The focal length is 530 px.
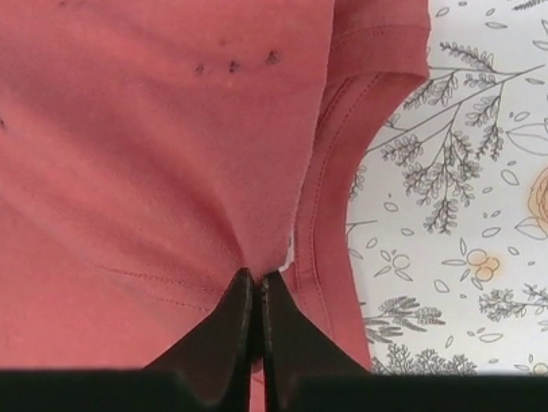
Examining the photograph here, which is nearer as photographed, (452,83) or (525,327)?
(452,83)

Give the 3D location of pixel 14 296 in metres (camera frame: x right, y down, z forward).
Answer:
(-0.144, 0.050, 0.288)

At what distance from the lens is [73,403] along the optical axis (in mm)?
32

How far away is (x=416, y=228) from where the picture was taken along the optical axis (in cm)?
26.2

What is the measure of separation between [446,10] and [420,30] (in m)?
0.02

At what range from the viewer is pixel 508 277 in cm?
26.4

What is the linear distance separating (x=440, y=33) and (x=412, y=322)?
142 millimetres

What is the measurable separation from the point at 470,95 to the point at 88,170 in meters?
0.17

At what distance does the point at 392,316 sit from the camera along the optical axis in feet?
0.90

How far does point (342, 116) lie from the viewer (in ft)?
0.79

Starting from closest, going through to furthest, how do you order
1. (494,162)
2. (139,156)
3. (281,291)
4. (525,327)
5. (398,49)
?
(281,291) → (139,156) → (398,49) → (494,162) → (525,327)

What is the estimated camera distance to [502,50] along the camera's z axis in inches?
9.29

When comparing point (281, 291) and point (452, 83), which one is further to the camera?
point (452, 83)

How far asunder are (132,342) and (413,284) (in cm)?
15.1

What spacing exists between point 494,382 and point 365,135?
21.6 centimetres

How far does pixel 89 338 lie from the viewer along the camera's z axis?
287mm

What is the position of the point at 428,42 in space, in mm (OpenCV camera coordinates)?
(69, -73, 238)

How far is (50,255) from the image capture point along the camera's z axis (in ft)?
0.91

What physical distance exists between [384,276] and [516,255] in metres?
0.07

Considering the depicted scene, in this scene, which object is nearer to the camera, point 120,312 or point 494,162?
point 494,162

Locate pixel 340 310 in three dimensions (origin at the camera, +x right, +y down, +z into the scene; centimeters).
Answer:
(3.3, 5.2, 26.6)

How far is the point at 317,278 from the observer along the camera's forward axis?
0.858 feet

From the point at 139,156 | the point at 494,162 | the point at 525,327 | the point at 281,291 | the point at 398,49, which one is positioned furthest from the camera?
the point at 525,327
